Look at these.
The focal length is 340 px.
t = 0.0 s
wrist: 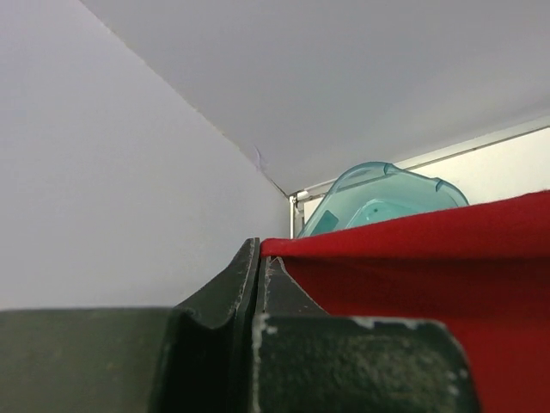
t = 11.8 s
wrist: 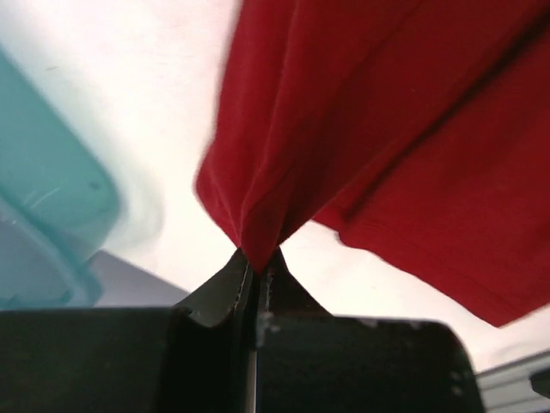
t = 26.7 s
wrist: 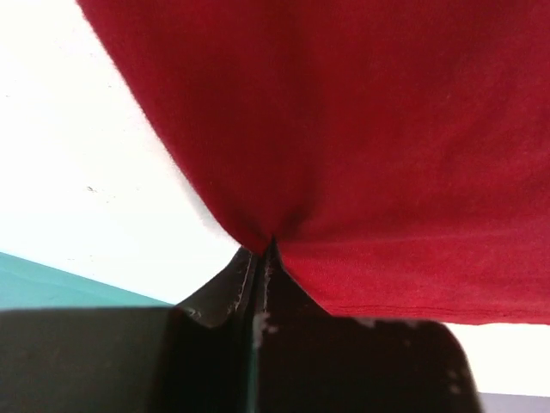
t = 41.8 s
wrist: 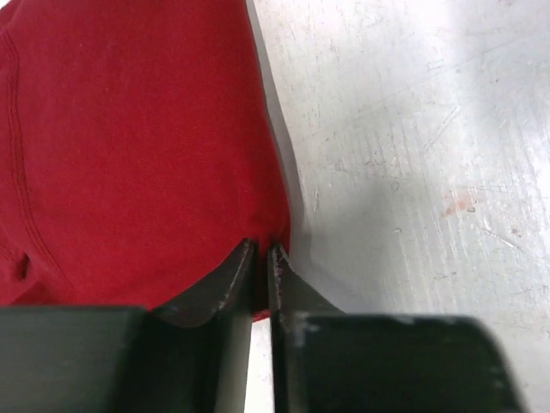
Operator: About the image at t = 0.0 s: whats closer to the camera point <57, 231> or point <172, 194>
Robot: point <57, 231>
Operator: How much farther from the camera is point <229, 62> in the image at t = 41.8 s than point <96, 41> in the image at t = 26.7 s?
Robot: 6.0 cm
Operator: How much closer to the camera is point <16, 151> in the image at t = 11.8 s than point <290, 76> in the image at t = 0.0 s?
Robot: 26.1 cm
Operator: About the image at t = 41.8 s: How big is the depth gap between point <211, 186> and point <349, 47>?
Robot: 2.9 cm
